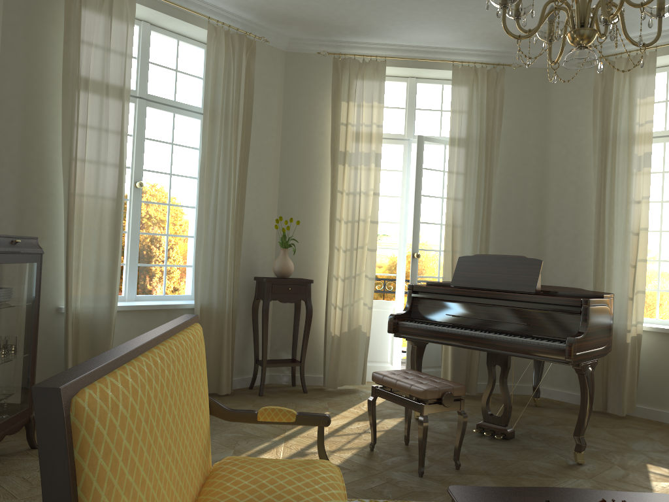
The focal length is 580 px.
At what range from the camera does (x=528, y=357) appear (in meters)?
3.97

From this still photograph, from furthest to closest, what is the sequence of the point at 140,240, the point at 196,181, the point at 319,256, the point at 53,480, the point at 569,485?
the point at 319,256, the point at 196,181, the point at 140,240, the point at 569,485, the point at 53,480

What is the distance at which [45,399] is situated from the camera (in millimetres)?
1051

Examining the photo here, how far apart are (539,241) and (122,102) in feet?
14.2

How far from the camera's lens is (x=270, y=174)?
601 cm

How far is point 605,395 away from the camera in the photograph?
18.2 ft

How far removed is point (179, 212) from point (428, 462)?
326 centimetres

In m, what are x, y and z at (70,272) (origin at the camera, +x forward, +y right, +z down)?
(4.31, -1.97, 0.16)

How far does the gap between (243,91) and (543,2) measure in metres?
2.76

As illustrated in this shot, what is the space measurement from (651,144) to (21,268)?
17.2 ft

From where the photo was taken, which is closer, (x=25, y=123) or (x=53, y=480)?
(x=53, y=480)

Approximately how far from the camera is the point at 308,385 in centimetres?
606

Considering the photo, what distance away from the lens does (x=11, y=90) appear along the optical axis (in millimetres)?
4195

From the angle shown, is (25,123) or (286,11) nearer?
(25,123)

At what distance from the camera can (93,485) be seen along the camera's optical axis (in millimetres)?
1110

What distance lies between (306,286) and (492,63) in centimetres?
300

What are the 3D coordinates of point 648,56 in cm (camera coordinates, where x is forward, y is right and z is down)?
(539, 292, -181)

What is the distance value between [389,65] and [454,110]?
846 millimetres

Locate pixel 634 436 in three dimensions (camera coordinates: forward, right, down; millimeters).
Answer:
(4796, 2480, 1533)

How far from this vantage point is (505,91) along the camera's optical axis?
6.19 metres

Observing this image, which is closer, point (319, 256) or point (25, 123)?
point (25, 123)

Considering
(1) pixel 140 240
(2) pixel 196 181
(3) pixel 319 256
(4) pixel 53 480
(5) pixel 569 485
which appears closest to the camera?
(4) pixel 53 480

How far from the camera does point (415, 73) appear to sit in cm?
632
